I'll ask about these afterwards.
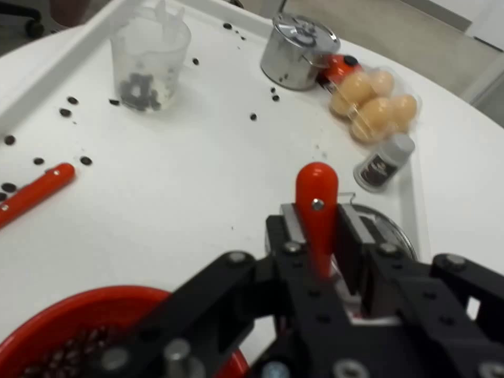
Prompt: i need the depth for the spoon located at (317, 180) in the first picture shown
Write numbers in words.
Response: Sixteen centimetres.

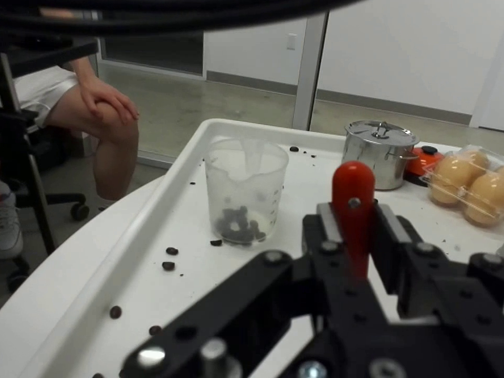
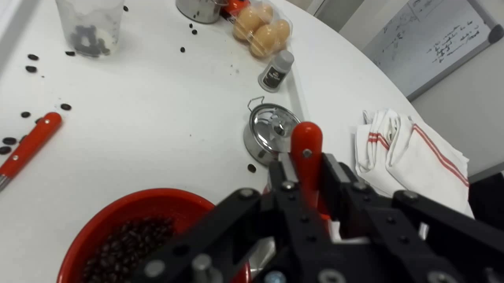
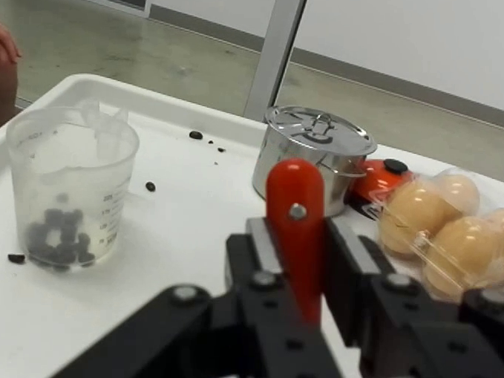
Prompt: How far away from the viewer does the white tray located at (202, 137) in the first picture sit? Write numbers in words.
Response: Forty-three centimetres.

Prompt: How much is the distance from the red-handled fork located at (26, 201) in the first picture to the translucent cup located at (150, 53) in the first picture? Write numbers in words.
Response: Seventeen centimetres.

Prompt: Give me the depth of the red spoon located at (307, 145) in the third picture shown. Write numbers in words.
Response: Sixteen centimetres.

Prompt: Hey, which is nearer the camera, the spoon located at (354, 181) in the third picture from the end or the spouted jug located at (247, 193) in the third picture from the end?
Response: The spoon.

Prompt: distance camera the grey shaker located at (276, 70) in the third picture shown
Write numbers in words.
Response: Forty-nine centimetres.

